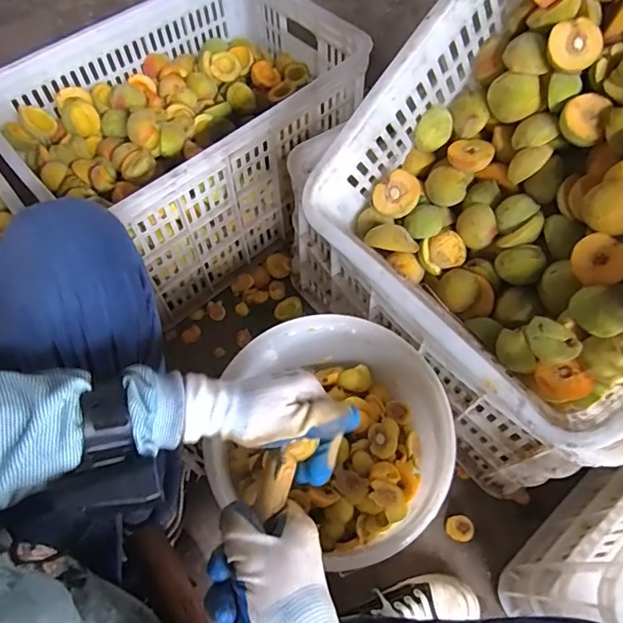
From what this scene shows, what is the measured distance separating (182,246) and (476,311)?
0.434 m

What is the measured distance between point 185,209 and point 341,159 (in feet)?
0.887

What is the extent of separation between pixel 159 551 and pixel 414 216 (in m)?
0.441

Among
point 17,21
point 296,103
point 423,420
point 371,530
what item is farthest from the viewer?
point 17,21

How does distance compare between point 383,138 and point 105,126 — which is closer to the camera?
point 383,138

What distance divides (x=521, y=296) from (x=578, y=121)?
0.593 ft

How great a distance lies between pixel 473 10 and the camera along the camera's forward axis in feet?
1.569

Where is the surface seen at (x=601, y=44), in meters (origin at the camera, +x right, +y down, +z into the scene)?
(0.279, -0.256, 0.462)

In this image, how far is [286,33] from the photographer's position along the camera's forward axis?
0.885 m

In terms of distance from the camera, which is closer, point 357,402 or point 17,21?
point 357,402

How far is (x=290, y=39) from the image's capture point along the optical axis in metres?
0.889

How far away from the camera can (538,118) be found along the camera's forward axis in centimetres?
50.4

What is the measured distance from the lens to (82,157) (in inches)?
28.72

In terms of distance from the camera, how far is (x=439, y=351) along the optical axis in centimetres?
52.1

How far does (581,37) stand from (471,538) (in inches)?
24.44

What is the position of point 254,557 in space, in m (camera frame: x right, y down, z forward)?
(-0.038, 0.163, 0.318)

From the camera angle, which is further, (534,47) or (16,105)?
(16,105)

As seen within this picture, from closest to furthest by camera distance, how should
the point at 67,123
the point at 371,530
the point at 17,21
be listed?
the point at 371,530 < the point at 67,123 < the point at 17,21

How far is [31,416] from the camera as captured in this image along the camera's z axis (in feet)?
1.057

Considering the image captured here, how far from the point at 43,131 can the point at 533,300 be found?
765 mm

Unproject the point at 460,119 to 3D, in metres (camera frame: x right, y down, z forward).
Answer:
(0.170, -0.220, 0.551)

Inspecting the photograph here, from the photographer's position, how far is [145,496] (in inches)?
13.26

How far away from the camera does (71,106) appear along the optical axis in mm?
769
